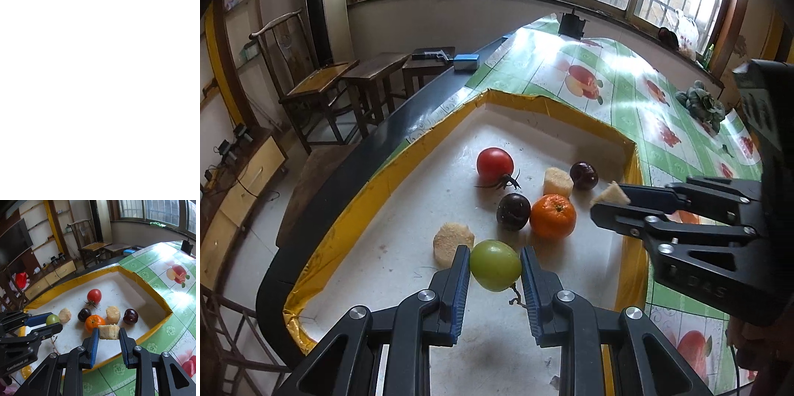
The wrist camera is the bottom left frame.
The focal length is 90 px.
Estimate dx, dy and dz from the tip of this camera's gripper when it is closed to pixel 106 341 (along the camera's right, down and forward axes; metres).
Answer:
(0.001, 0.028, 0.026)

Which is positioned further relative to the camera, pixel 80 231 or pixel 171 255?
pixel 80 231

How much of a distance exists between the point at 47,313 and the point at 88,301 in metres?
0.088

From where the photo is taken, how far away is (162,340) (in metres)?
0.128

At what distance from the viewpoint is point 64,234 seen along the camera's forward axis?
4.666ft

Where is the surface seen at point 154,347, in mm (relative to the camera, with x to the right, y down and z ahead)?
(99, 86, 124)

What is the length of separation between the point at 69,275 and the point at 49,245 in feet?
2.571

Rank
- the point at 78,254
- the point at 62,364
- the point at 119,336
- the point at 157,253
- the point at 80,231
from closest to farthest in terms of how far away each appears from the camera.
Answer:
the point at 62,364
the point at 119,336
the point at 157,253
the point at 80,231
the point at 78,254

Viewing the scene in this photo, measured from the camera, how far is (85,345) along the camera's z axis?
0.081 metres

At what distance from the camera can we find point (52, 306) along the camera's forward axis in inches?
8.95

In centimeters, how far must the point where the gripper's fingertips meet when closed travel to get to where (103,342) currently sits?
3.9

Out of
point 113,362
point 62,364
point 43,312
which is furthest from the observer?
point 43,312

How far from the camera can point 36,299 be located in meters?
0.203

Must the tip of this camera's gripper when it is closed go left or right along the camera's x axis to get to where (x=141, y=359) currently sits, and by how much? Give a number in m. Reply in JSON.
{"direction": "right", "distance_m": 0.020}

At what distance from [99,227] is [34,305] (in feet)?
5.684

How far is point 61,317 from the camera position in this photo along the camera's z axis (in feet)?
0.612

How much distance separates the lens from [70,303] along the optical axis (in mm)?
222

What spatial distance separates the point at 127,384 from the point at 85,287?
0.235 meters

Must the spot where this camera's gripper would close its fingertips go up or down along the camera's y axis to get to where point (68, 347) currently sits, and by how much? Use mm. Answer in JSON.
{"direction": "down", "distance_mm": 43}

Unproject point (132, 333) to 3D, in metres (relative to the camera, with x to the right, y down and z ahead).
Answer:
(0.062, 0.064, 0.150)

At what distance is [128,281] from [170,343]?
175 millimetres

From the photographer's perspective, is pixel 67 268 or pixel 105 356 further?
pixel 67 268

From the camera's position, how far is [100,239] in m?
1.529

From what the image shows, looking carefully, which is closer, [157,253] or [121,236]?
[157,253]

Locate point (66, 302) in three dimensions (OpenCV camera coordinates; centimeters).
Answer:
(-7.9, 0.9, 22.7)

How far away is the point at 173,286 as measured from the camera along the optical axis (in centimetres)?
19.9

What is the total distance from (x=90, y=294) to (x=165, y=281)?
8.20 inches
